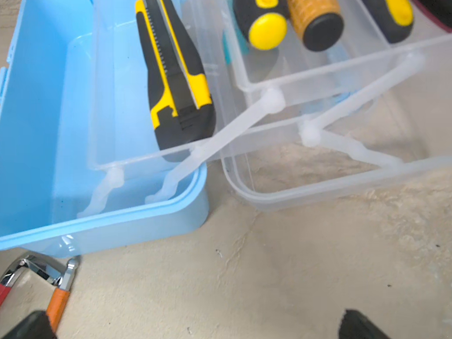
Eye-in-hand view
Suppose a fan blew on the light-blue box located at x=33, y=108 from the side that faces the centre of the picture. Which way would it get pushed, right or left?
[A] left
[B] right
[A] left

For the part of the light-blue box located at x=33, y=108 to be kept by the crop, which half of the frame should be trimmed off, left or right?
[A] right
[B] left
[A] right

